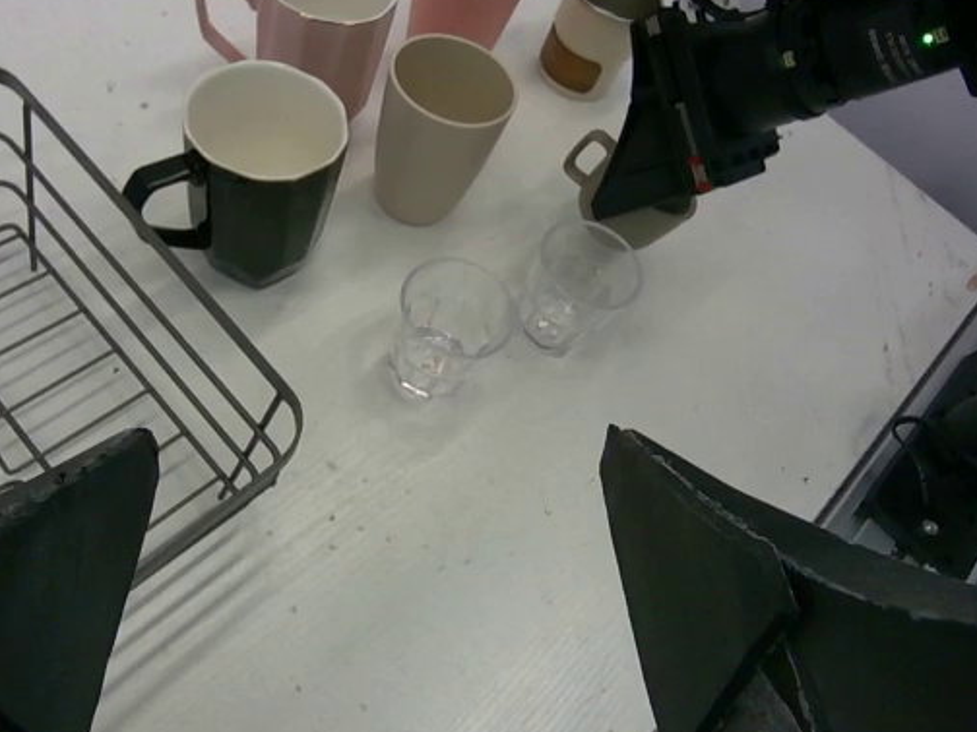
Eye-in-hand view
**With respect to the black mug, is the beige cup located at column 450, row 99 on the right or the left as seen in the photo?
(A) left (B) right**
B

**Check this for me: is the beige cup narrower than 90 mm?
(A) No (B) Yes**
B

